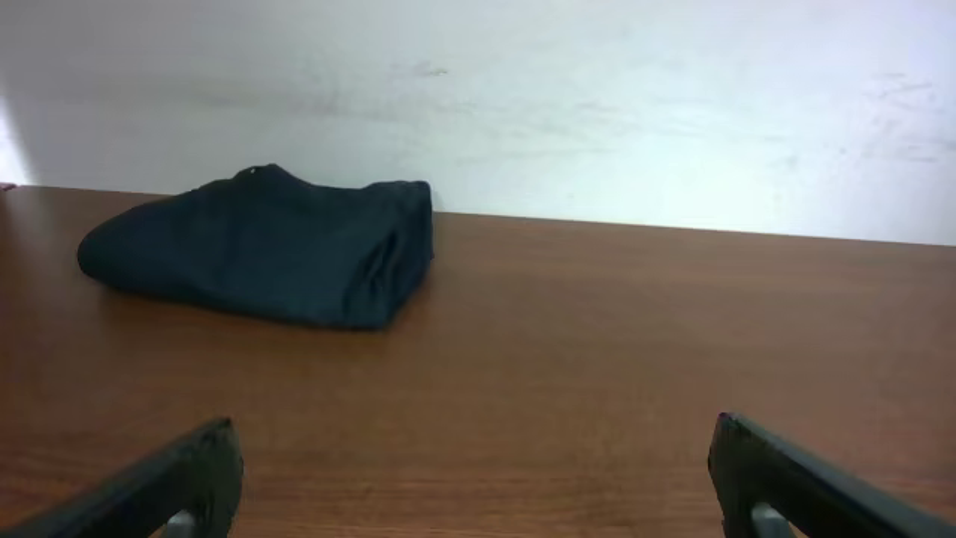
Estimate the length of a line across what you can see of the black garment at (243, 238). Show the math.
Real span: about 28.7 cm
Opposite edges: (104, 223), (429, 260)
Apparent span = sqrt((429 - 104)^2 + (260 - 223)^2) = 327 px
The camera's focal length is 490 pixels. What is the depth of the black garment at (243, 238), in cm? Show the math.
Distance from the camera = focal length * real span / apparent span = 490 * 28.7 / 327 = 43.0 cm
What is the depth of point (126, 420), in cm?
30.3
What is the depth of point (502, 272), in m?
0.50
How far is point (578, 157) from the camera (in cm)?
59.6
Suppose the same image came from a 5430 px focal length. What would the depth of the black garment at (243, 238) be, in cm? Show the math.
Distance from the camera = focal length * real span / apparent span = 5430 * 28.7 / 327 = 476.6 cm
